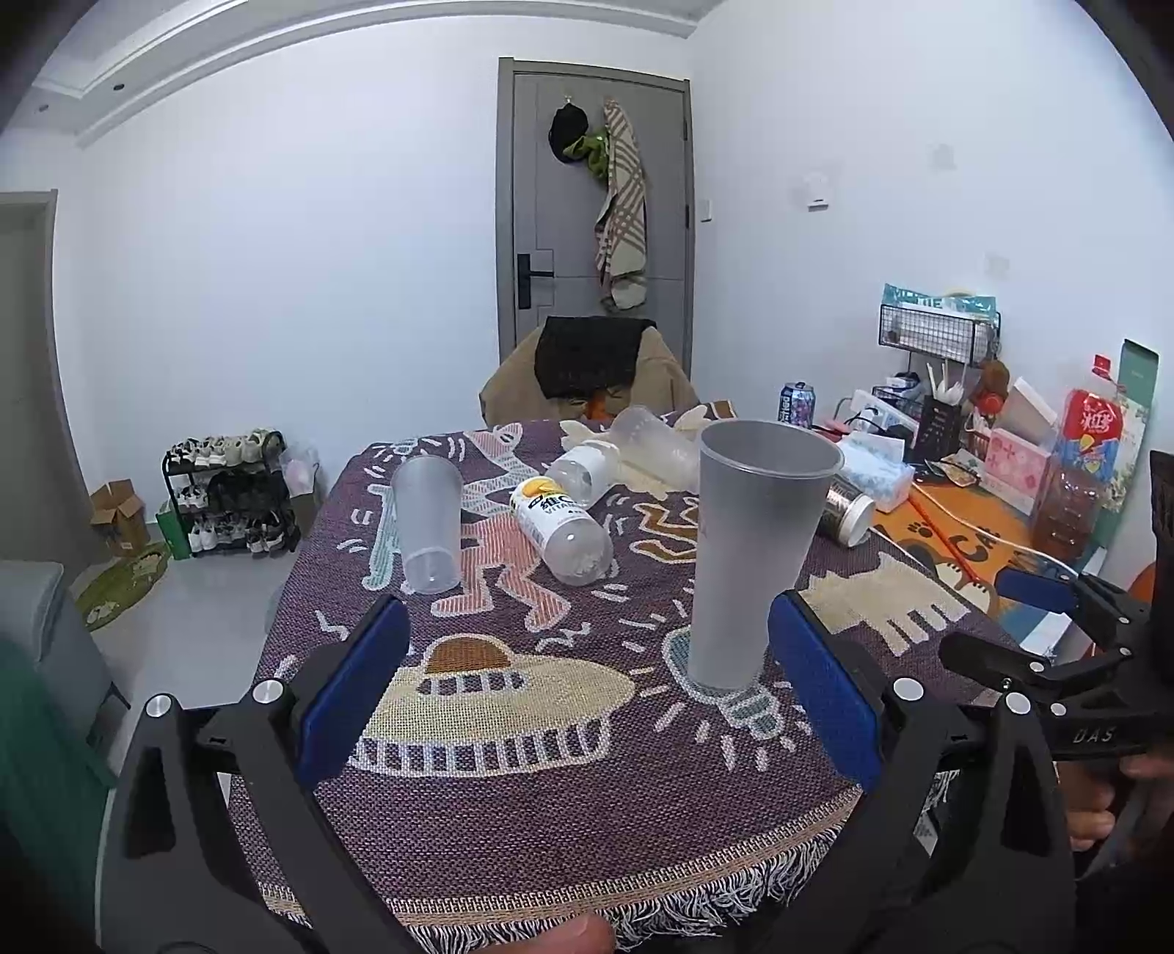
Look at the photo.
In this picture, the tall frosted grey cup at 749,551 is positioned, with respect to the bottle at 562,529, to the right.
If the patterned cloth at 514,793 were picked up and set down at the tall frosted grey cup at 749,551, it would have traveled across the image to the right.
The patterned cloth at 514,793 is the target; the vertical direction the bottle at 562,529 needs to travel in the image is down.
